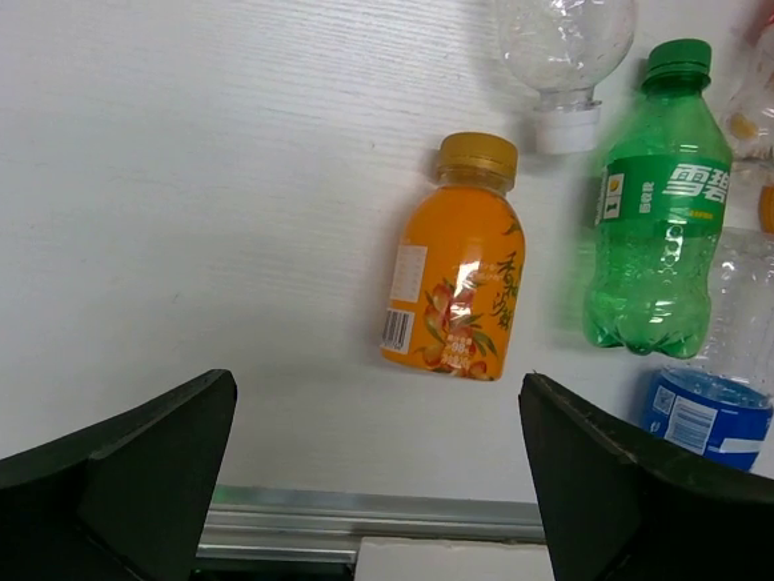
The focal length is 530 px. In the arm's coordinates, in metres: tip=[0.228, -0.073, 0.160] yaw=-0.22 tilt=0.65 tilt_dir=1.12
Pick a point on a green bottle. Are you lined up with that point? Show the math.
Green bottle: pixel (665, 183)
Where the gripper would land, going straight down: (339, 286)
Gap right in the picture ~ 0.152 m
Gap up in the picture ~ 0.057 m
Picture right, in the arm's axes = (cos(yaw), sin(yaw)) = (cos(-0.22), sin(-0.22)) = (0.976, -0.218)
Picture up, in the arm's axes = (-sin(yaw), cos(yaw)) = (0.218, 0.976)
Move = gap right * picture right + gap up * picture up = 0.152 * (0.976, -0.218) + 0.057 * (0.218, 0.976) = (0.161, 0.022) m
Target = tip + move = (0.228, -0.073) + (0.161, 0.022) = (0.389, -0.051) m
Length of the move = sqrt(0.161**2 + 0.022**2) = 0.162 m
Lined up (within 0.02 m)? 0.162 >= 0.02, so no
